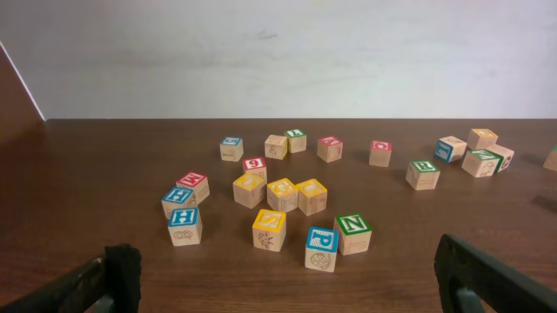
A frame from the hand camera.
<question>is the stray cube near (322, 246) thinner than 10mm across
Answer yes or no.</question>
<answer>no</answer>
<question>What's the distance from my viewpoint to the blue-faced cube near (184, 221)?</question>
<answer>approximately 306mm</answer>
